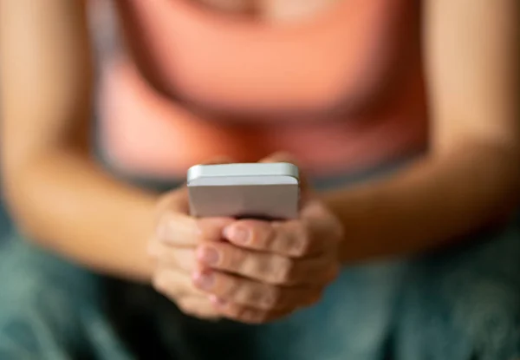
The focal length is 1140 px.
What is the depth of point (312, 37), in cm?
93.9
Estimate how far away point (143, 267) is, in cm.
84.4
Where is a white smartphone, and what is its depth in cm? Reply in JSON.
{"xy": [244, 190], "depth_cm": 68.5}
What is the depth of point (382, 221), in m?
0.856
